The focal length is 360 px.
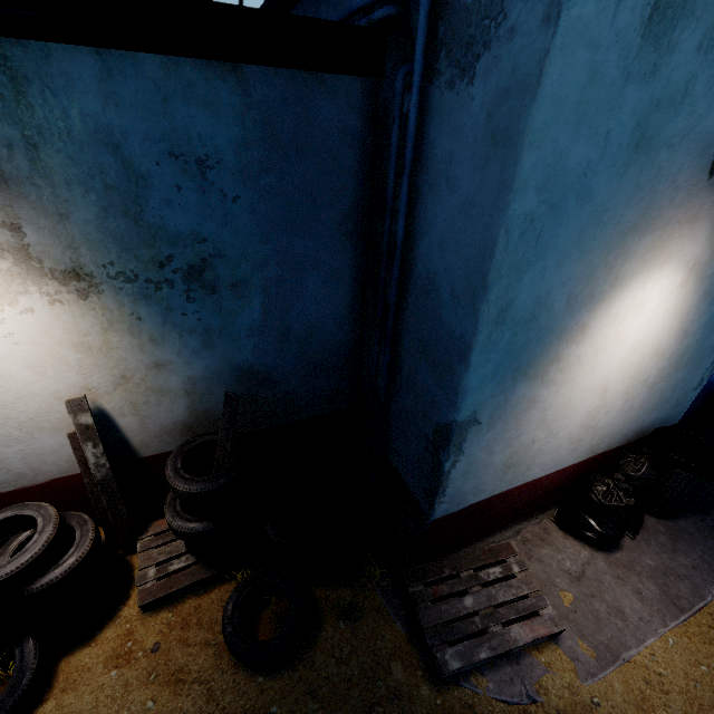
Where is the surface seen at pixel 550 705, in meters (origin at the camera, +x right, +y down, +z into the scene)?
(1.49, 2.69, 2.75)

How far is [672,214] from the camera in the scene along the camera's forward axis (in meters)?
2.29

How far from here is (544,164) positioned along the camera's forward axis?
1.72 metres

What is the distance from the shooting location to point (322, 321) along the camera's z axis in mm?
3555

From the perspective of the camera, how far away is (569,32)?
1442mm

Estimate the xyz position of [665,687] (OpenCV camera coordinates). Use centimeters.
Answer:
(250, 268, 289)

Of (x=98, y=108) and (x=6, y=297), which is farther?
(x=6, y=297)

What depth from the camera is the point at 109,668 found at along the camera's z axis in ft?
9.20

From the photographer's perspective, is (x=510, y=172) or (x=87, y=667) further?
(x=87, y=667)

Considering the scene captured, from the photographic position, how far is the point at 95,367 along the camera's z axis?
9.61 ft

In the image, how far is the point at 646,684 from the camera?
2.89m

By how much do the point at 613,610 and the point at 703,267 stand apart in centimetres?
313

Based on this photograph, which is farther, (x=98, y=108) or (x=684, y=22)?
(x=98, y=108)

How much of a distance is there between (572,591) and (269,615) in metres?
2.86

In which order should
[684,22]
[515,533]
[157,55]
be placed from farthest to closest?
[515,533] > [157,55] > [684,22]

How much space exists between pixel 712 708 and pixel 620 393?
2.50 meters

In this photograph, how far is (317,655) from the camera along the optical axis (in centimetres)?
293

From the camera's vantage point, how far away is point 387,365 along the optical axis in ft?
10.3

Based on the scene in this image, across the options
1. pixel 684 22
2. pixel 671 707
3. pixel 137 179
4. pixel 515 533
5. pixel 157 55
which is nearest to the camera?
pixel 684 22

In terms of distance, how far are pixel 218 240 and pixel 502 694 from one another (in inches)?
165

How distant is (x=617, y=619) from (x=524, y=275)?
343 centimetres

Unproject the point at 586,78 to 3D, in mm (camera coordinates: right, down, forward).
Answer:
(1011, -1227, 1574)

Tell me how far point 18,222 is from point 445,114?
9.02 ft
